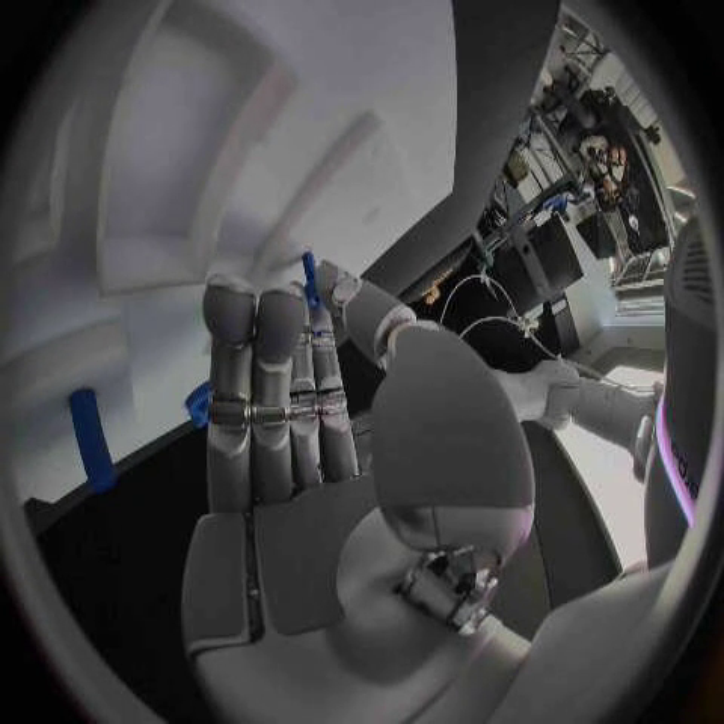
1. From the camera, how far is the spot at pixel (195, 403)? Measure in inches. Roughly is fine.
Around 7 inches.
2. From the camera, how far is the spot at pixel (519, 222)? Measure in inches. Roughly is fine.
Around 29 inches.
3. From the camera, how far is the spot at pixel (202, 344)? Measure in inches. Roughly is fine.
Around 5 inches.
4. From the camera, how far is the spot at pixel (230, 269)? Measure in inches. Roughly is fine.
Around 4 inches.
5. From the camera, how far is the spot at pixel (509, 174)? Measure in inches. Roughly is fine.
Around 27 inches.
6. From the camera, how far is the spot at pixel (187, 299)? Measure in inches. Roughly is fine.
Around 3 inches.
